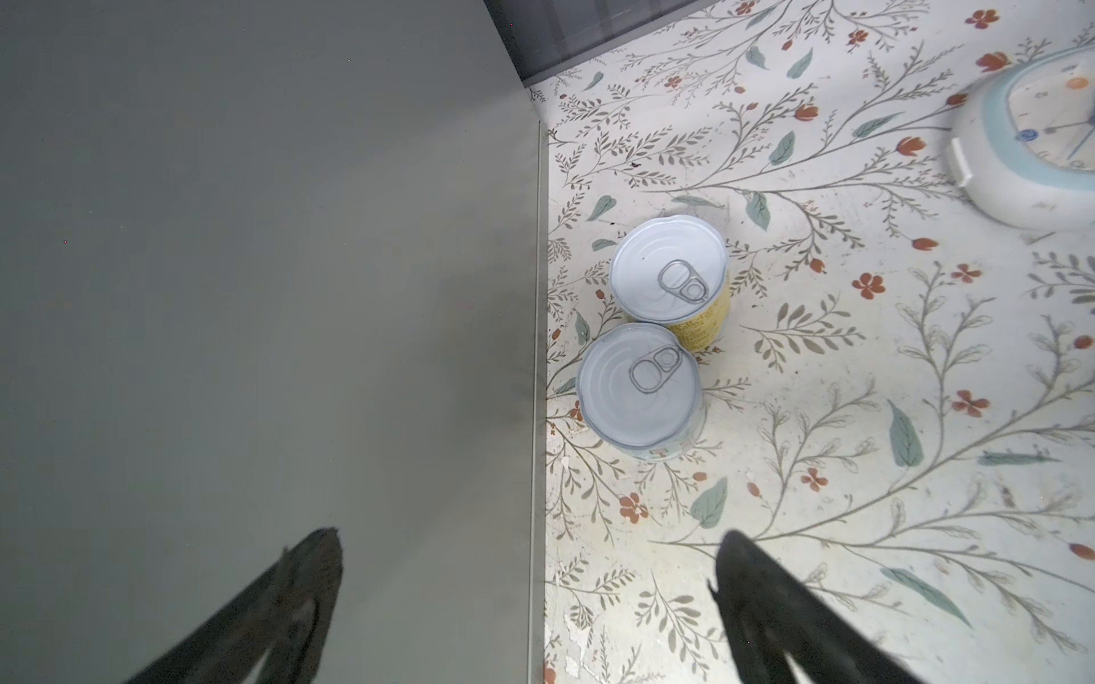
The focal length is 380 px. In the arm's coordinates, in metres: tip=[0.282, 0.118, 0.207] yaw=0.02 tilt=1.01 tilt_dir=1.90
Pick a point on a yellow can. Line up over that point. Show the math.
Yellow can: pixel (667, 279)
Spot straight below the gripper: (653, 543)
Offset right in the image: about 0.041 m
Offset up in the image: about 0.144 m
Image right, in the arm's axes = (cos(yaw), sin(yaw)) = (cos(0.02), sin(0.02)) = (1.000, 0.020)
Image up, in the arm's axes = (-sin(yaw), cos(yaw)) = (-0.020, 1.000)
Move = offset right * image right + offset up * image up = 0.041 * (1.000, 0.020) + 0.144 * (-0.020, 1.000) = (0.038, 0.145) m
Goal = tip + move = (0.282, 0.118) + (0.038, 0.145) = (0.320, 0.263) m
Distance to move = sqrt(0.038^2 + 0.145^2) = 0.150 m
Lined up before the move (within 0.02 m)? 0.150 >= 0.02, so no
